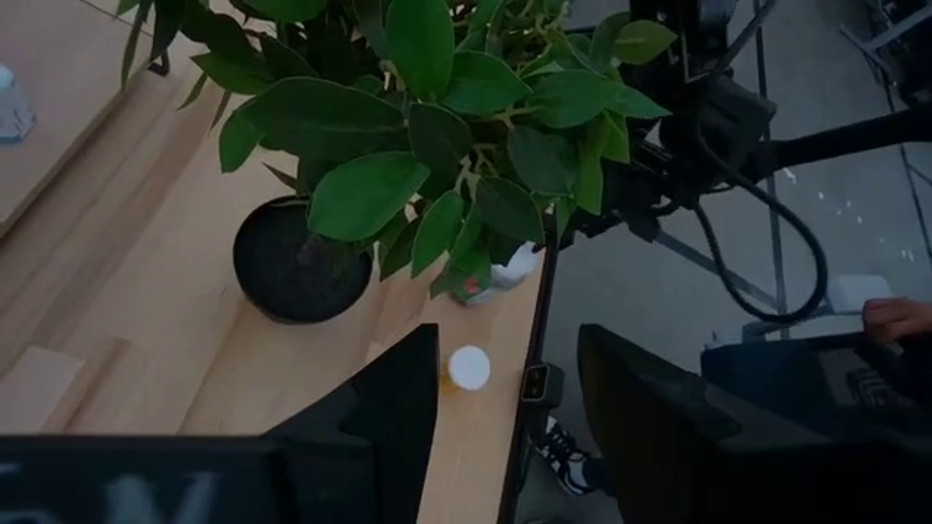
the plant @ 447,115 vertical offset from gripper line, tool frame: up by 4.9 centimetres
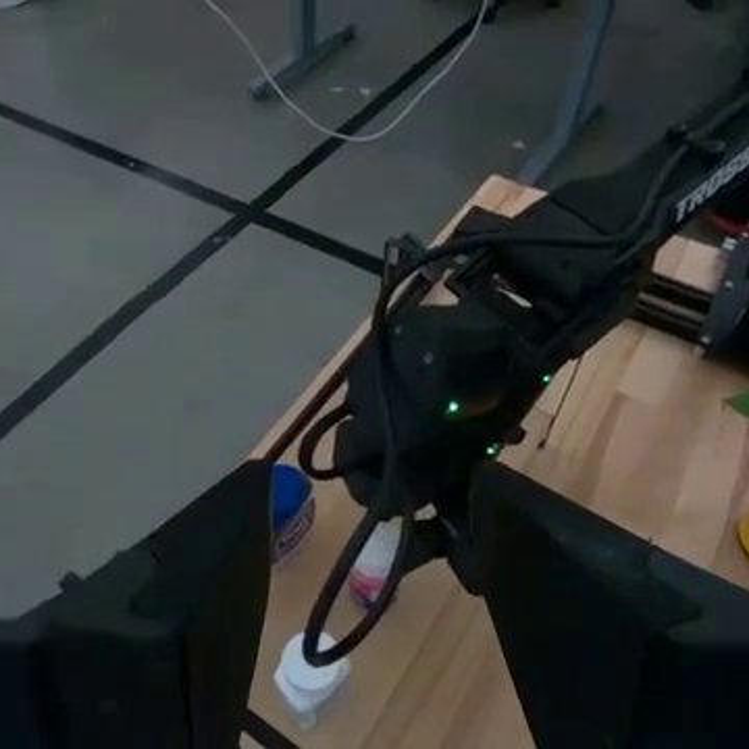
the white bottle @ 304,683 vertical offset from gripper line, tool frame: down by 27.6 centimetres
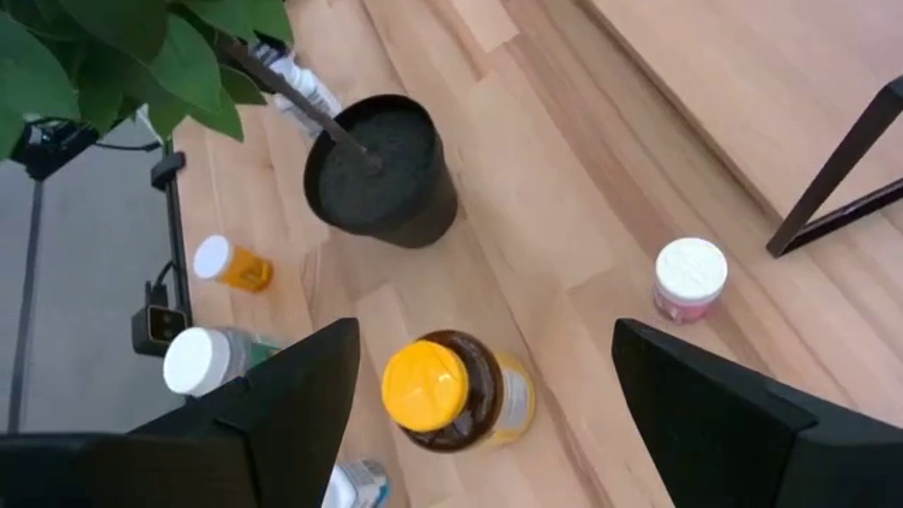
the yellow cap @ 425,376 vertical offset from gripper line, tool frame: down by 9.1 centimetres
